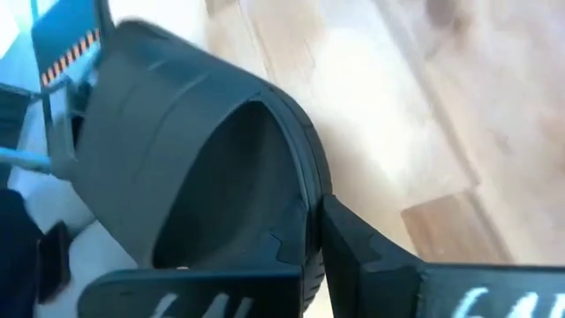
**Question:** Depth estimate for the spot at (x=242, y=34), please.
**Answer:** 9.0 inches

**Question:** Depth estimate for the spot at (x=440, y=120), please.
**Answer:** 6.5 inches

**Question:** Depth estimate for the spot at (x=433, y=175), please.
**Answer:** 6.5 inches

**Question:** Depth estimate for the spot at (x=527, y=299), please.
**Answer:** 1.4 inches

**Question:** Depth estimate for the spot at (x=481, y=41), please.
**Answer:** 6.3 inches

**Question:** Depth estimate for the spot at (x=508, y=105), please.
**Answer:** 6.0 inches

